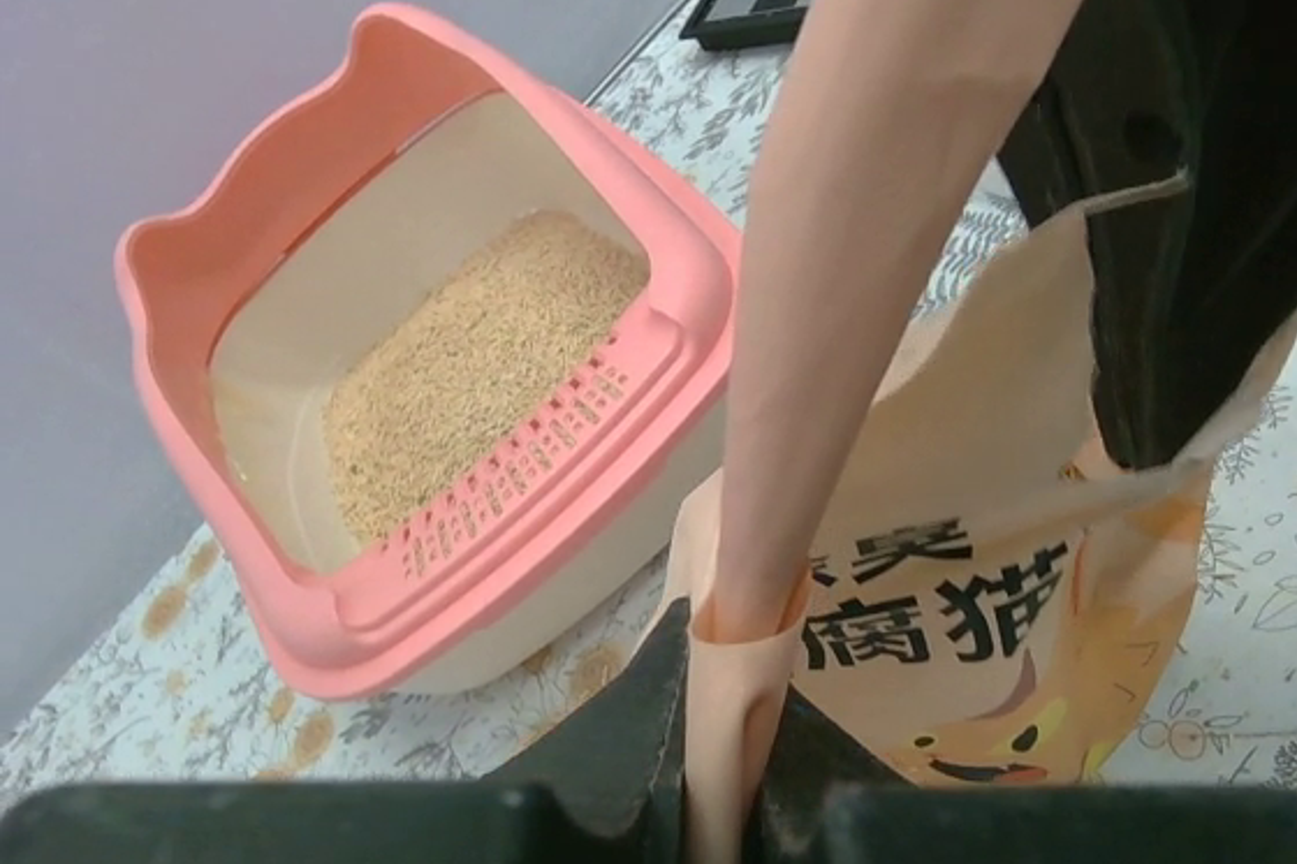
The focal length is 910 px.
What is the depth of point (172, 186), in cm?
55.2
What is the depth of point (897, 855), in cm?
3.7
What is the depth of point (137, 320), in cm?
47.3
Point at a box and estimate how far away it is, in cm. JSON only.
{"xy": [232, 235], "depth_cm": 53.5}
